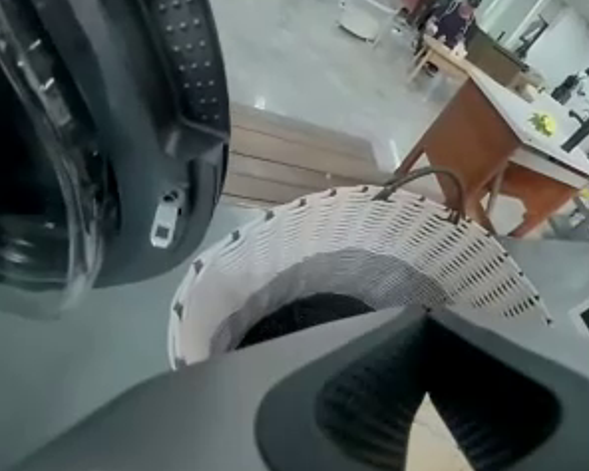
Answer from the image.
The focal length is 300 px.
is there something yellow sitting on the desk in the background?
yes, there is

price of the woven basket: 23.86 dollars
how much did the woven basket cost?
23.86 dollars

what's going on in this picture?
a gripper is held over a pale woven basket with a dark handle, with wooden desks and a person in the background of a grey-floored room.

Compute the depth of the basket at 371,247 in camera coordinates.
approximately 0.45m

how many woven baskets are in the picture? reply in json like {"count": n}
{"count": 1}

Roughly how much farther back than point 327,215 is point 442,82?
approximately 2.45m

